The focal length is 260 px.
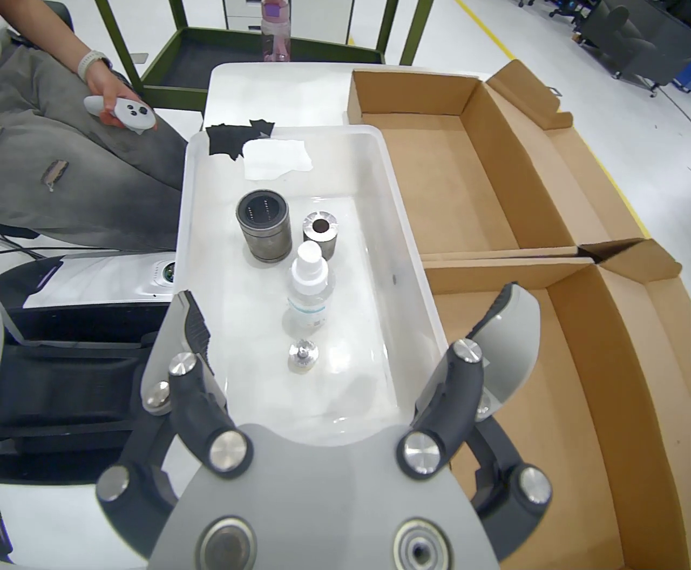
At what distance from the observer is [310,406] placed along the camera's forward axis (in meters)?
0.252

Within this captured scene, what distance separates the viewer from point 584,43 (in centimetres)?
250.4

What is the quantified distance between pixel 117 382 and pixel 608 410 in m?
0.788

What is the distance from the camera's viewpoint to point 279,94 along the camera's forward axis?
440 millimetres

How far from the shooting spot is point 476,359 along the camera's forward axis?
0.081 m

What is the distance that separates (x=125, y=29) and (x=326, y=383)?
2.659 metres

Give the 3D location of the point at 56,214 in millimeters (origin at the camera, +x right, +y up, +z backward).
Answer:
(-516, 110, -439)

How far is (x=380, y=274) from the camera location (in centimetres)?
29.2

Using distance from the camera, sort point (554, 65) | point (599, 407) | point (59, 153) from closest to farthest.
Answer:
point (599, 407) < point (59, 153) < point (554, 65)

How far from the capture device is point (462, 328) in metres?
0.294

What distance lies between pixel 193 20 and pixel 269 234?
2459 millimetres

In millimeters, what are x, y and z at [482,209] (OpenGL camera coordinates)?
(210, 95, -369)

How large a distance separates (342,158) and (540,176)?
25.5cm

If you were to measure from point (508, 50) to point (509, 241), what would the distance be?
2784 mm

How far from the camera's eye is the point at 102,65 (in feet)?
1.464

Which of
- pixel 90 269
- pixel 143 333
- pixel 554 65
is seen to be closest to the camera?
pixel 90 269

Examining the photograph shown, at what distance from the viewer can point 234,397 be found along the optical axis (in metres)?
0.248

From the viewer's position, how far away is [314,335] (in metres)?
0.280

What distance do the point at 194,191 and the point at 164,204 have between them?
41.2cm

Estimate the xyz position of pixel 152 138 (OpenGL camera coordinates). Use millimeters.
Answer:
(-403, 294, -540)

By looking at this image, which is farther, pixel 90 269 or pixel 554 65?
pixel 554 65

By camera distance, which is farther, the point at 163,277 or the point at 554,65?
the point at 554,65
